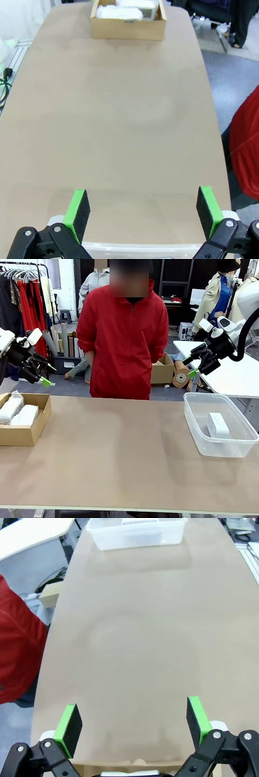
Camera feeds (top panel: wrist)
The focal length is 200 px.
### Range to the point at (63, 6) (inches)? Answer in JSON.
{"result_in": 30.1}

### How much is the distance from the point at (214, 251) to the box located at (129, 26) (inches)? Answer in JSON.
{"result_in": 26.0}

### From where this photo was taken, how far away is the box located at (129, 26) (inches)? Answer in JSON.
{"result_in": 23.9}

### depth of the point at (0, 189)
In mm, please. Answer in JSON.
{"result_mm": 406}

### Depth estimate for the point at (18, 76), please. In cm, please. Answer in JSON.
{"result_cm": 56.4}

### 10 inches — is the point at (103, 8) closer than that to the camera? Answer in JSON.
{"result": false}

